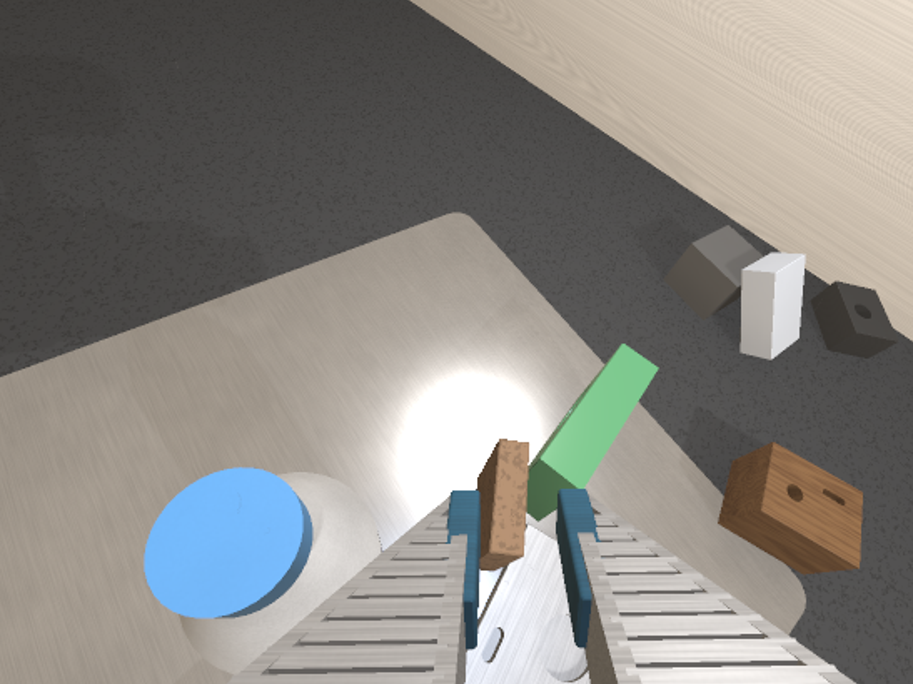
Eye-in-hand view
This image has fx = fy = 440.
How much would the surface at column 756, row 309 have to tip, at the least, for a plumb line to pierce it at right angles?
Around 90 degrees.
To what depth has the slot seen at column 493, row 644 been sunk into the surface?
Around 1.0 cm.
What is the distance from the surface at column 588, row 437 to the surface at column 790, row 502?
Around 15.3 cm.
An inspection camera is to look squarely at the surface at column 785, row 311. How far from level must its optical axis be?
Around 41 degrees.
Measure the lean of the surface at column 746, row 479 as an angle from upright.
Around 0 degrees.
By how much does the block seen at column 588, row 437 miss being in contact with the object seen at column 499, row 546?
Around 0.5 cm.
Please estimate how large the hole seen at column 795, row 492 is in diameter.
Around 1.1 cm.
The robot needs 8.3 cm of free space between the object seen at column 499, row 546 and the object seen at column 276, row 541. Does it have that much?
No.
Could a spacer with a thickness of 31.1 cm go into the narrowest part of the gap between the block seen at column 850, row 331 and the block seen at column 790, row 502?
No.
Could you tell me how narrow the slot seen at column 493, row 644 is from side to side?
Around 0.7 cm.
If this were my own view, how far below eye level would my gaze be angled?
Around 57 degrees.
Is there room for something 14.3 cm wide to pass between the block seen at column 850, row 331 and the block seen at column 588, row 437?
Yes.
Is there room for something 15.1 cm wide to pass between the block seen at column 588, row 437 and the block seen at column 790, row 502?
No.
